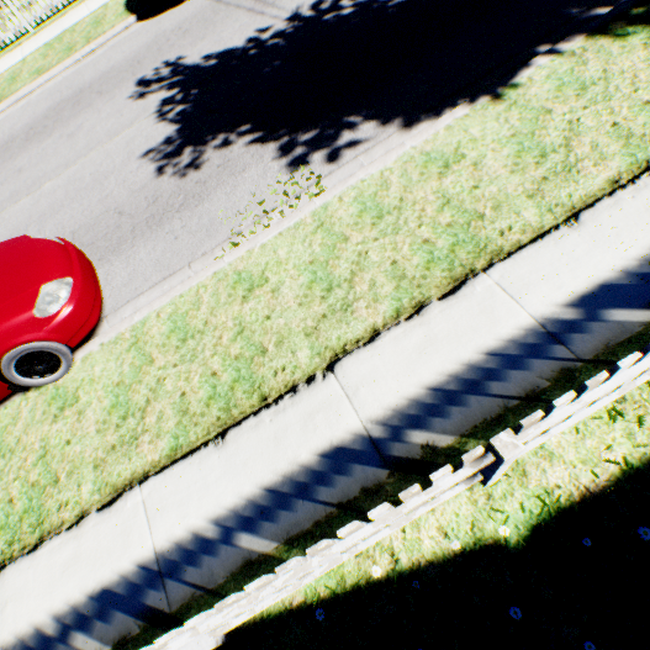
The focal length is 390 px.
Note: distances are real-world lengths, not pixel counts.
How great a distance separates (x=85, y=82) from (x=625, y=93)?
406 inches

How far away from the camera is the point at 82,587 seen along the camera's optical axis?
3.48 meters

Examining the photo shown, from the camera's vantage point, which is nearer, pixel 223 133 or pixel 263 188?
pixel 263 188

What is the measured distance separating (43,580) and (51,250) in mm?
3654

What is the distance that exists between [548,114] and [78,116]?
8.78 meters

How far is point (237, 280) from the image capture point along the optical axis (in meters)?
4.73

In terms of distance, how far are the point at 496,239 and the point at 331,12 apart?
591 cm

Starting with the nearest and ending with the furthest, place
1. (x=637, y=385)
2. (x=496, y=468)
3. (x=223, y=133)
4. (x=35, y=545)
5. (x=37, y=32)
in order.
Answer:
(x=496, y=468)
(x=637, y=385)
(x=35, y=545)
(x=223, y=133)
(x=37, y=32)

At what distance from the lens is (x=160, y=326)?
15.5ft

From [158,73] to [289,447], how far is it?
8334 mm

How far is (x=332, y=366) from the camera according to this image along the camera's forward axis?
3.89m

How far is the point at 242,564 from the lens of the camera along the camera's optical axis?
10.7 feet

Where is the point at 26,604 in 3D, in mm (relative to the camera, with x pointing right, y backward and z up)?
(-2859, -3532, -2683)

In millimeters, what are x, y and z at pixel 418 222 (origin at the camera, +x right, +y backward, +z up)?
(1012, -4426, 1114)

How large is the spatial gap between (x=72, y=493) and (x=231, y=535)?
1.93 m

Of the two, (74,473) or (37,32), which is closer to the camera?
(74,473)

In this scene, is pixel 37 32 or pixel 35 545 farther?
pixel 37 32

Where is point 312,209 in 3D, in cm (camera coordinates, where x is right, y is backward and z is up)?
(-17, -495, 144)

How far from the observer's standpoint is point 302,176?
5.45 m

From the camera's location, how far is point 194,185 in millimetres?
6004

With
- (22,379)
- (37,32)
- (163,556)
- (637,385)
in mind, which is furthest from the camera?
(37,32)

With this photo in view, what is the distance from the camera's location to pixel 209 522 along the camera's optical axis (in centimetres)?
348

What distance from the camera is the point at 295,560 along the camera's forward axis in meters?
2.09
